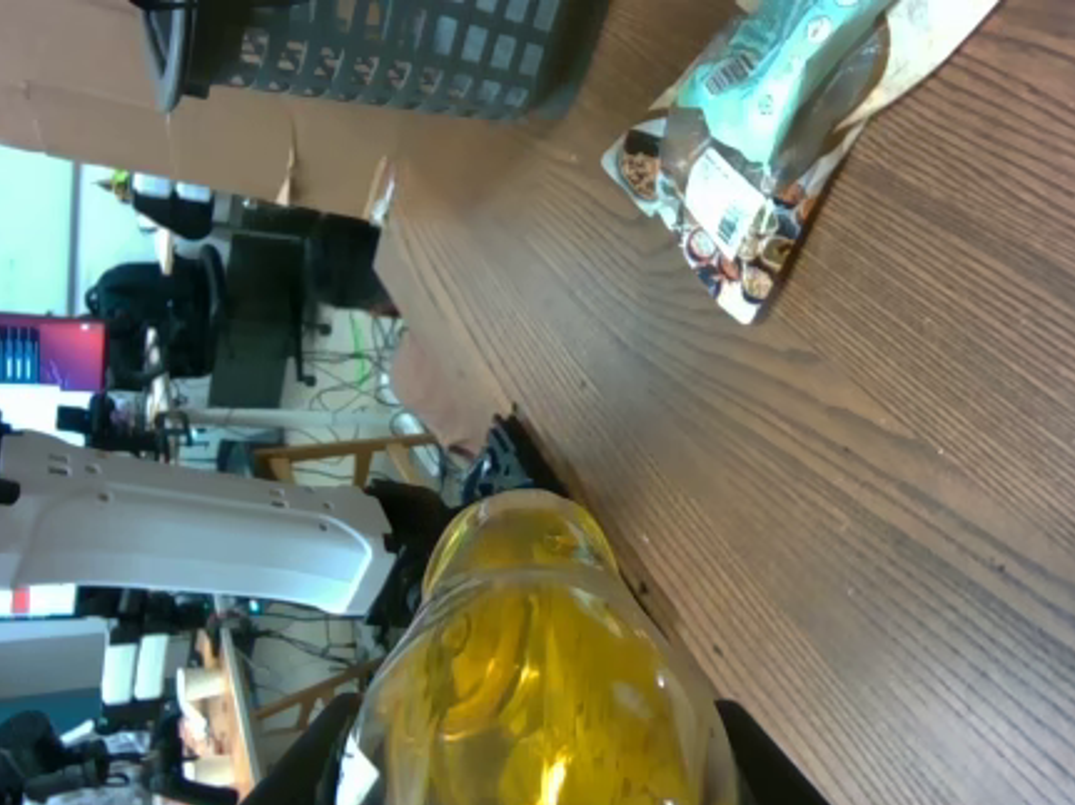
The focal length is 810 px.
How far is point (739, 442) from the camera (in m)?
0.46
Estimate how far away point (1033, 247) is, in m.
0.32
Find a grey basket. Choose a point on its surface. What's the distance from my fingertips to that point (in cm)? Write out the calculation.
Where the fingertips would meet: at (559, 741), depth ≈ 9.5 cm
Grey basket: at (460, 58), depth ≈ 55.4 cm
Ahead = object depth - fingertip depth = 55.4 - 9.5 = 45.9 cm
Right of the fingertips ≈ -7.0 cm
Down from the fingertips ≈ -30.1 cm
Total distance = √(ahead² + right² + down²) = √(45.9² + (-7.0)² + (-30.1)²) = 55.3 cm
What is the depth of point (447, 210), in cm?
81.6
